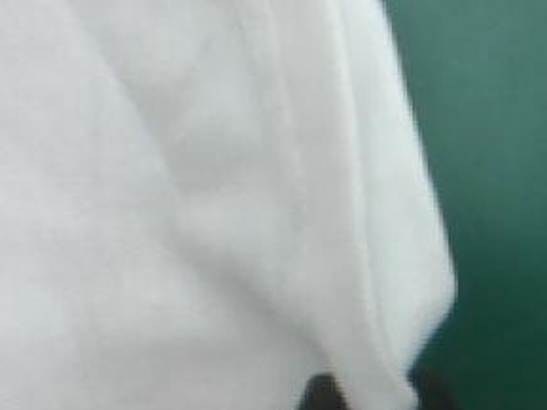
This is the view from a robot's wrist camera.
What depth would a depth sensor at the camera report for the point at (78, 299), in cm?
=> 16.2
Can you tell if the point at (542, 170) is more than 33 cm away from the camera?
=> nope
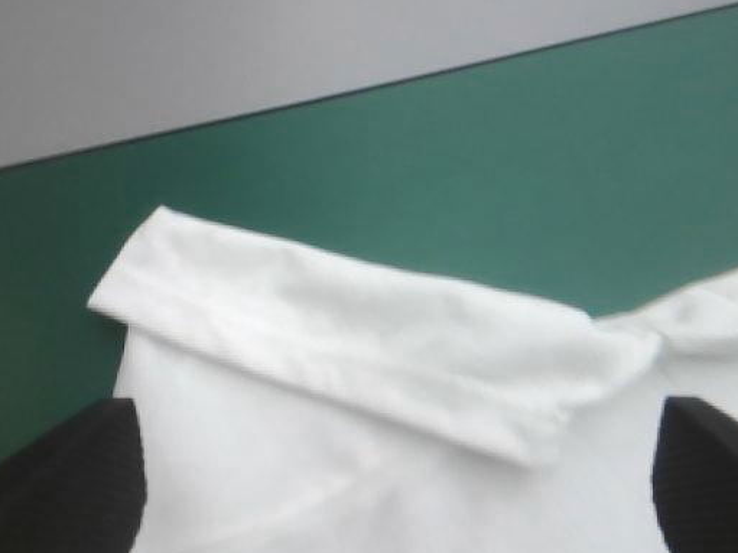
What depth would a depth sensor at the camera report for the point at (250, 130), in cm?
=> 31.9
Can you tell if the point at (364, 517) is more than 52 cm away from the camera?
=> nope
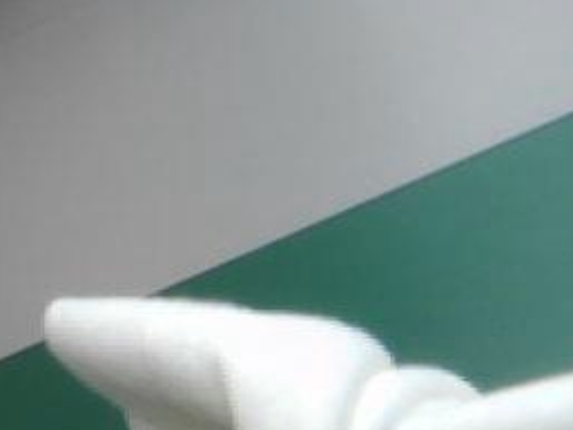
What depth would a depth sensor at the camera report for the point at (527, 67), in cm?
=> 164.6
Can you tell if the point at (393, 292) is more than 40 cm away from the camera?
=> yep
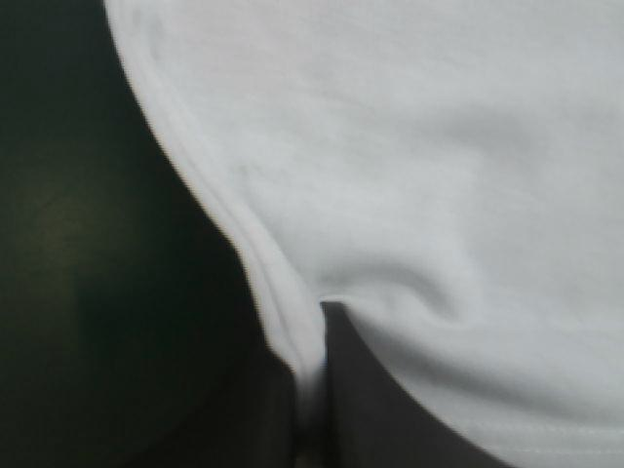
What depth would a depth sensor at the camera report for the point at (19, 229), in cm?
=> 11.0
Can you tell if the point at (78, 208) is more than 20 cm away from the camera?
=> nope
